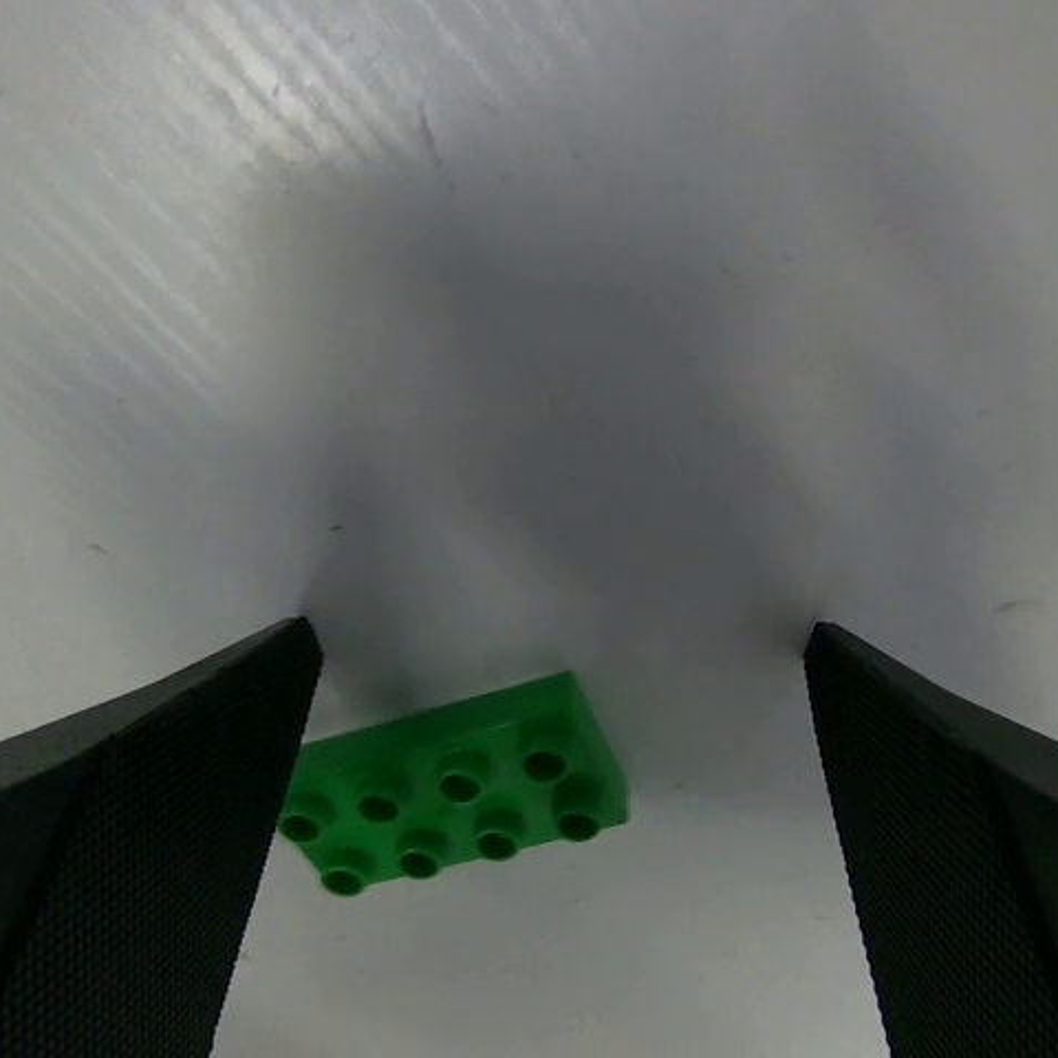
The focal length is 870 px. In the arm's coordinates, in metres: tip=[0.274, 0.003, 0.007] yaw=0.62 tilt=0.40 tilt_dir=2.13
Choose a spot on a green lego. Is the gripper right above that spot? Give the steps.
Green lego: at (488, 776)
Going straight down, the gripper lands at: (555, 637)
Error right in the image ≈ -0.012 m
Error up in the image ≈ -0.024 m
Image right, in the arm's axes = (cos(yaw), sin(yaw)) = (cos(0.62), sin(0.62)) = (0.814, 0.581)
Image up, in the arm's axes = (-sin(yaw), cos(yaw)) = (-0.581, 0.814)
Move = error right × image right + error up × image up = -0.012 × (0.814, 0.581) + (-0.024) × (-0.581, 0.814) = (0.004, -0.027) m
Target = tip + move = (0.274, 0.003) + (0.004, -0.027) = (0.278, -0.024) m
Length of the move = √(0.004² + (-0.027)²) = 0.027 m
Lined up (within 0.02 m)? 0.027 ≥ 0.02, so no
